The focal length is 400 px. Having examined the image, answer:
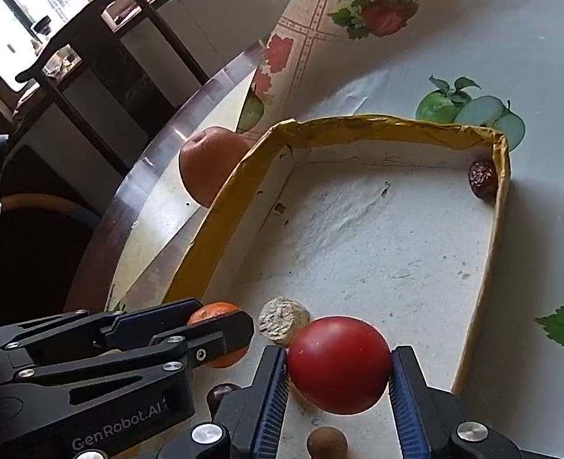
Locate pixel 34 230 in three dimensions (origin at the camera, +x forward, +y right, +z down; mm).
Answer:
(1101, -793, -8)

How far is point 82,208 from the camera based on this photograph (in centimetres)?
117.3

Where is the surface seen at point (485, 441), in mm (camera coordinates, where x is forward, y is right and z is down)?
(64, 40, 42)

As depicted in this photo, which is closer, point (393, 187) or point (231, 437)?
point (231, 437)

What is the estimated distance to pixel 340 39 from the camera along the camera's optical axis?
38.7 cm

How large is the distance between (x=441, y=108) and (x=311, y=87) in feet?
0.468

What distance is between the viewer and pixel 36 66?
2.935 ft

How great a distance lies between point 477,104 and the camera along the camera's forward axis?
10.94 inches

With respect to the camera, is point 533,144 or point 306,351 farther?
point 533,144

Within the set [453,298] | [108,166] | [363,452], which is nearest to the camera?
[363,452]

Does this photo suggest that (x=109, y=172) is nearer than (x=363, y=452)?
No

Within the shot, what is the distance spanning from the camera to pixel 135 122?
112.1cm

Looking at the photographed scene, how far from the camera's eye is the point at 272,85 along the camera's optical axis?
0.399 m

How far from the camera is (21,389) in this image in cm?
9.9

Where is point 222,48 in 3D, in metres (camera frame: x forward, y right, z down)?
(1.225, -0.211, -0.597)

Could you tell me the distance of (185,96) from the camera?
1.189 m

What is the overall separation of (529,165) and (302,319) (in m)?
0.186

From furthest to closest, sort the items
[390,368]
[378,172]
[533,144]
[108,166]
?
[108,166], [378,172], [533,144], [390,368]

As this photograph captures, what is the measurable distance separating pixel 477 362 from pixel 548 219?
0.102 metres

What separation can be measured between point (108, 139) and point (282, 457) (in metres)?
1.120

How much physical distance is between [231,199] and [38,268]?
3.776 feet

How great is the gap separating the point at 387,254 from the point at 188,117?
486 mm

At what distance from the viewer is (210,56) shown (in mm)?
1224
